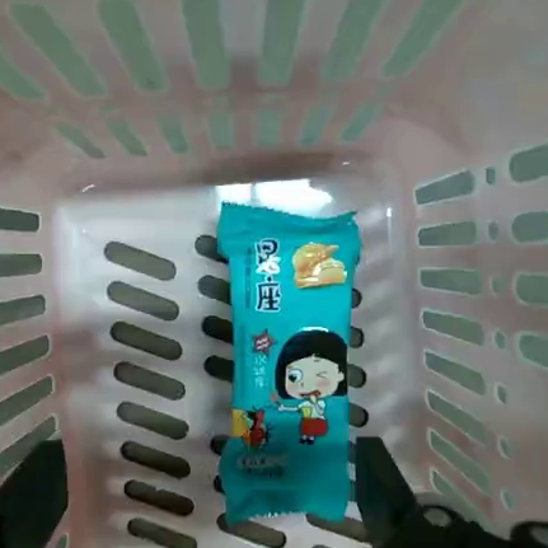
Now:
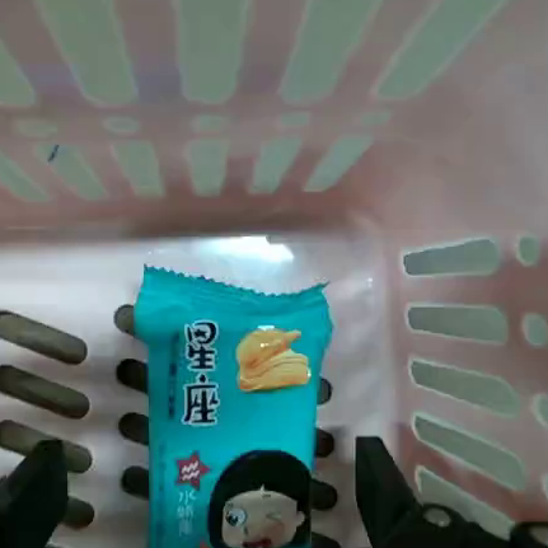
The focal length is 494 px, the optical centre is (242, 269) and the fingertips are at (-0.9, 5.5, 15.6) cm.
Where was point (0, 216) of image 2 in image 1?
[111, 171]
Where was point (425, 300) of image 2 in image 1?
[428, 222]
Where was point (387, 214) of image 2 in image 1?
[399, 160]
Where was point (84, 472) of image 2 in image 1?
[176, 359]
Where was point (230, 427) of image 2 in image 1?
[289, 313]
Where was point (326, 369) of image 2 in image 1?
[357, 280]
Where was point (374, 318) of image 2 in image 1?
[393, 240]
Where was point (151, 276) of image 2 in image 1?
[228, 210]
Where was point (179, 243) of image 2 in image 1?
[242, 187]
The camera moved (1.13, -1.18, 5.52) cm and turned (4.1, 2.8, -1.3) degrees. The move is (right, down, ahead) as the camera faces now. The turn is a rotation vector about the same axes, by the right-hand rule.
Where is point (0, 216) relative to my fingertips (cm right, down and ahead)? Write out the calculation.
Match in image 1: (111, 171)
Lens distortion: small
Without the rotation = (111, 171) rotated by (-4.1, -2.8, 1.3) degrees = (88, 203)
Shift in x = 88 - 0 = 88 px
Pixels from centre = 88 - 242 = -154 px
Depth = (focal length · move right - pixels from centre · move ahead) / shift = (494 · 1.13 - (-154) · 5.52) / 88 = (558.22 - (-850.08)) / 88 = 1408.3 / 88 = 16.0 cm
Right of the camera = (x - centre x) · depth / focal length = (0 - 242) · 16.0 / 494 = -7.8 cm
Down from the camera = (y - centre y) · depth / focal length = (216 - 269) · 16.0 / 494 = -1.7 cm
From the fingertips = (right, down, depth) - fingertips = (-7.8, -1.7, 16.0) - (-0.9, 5.5, 15.6) = (-6.9, -7.2, 0.4) cm
If I closed now, would that point be between the fingertips? no
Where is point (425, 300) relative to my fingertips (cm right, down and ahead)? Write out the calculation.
Match in image 1: (428, 222)
Lens distortion: small
Without the rotation = (428, 222) rotated by (-4.1, -2.8, 1.3) degrees = (401, 262)
Shift in y = 262 - 300 = -38 px
Pixels from centre = 262 - 269 = -7 px
Depth = (focal length · move down - pixels from centre · move ahead) / shift = (494 · (-1.18) - (-7) · 5.52) / (-38) = (-582.92 - (-38.64)) / (-38) = -544.28 / (-38) = 14.3 cm
Right of the camera = (x - centre x) · depth / focal length = (425 - 242) · 14.3 / 494 = 5.3 cm
Down from the camera = (y - centre y) · depth / focal length = (300 - 269) · 14.3 / 494 = 0.9 cm
From the fingertips = (right, down, depth) - fingertips = (5.3, 0.9, 14.3) - (-0.9, 5.5, 15.6) = (6.2, -4.6, -1.3) cm
If I closed now, would that point be between the fingertips? no
